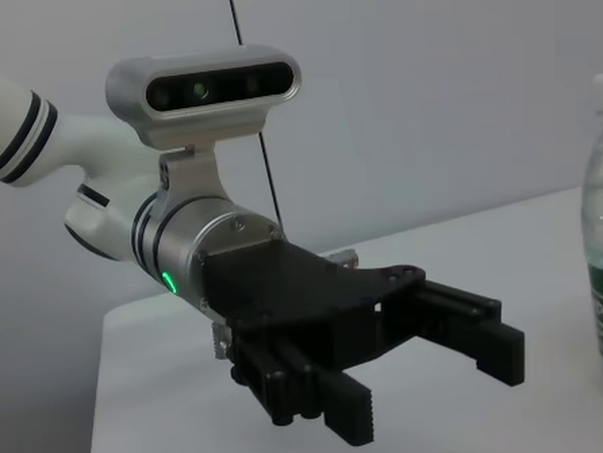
Input: is point (30, 61) further away than 1 meter from cam
Output: No
Input: What depth would a depth sensor at the camera report for point (525, 195)? (Unit: meters) Roughly is fine.
Output: 0.91
Input: Looking at this photo, would you say point (356, 198) is nearer to the camera than point (33, 129)?
Output: No
Input: Depth to point (426, 195), please. (Unit: meters) Roughly is fine.
Output: 0.89
Input: Point (30, 61) and point (426, 195): distance? (Unit: meters) Roughly is fine.
Output: 0.43
Input: 2 meters: is point (590, 75) farther than that from the camera?
Output: No
Input: What's the camera depth reading for point (268, 2)? (Unit: meters) Roughly is fine.
Output: 0.81
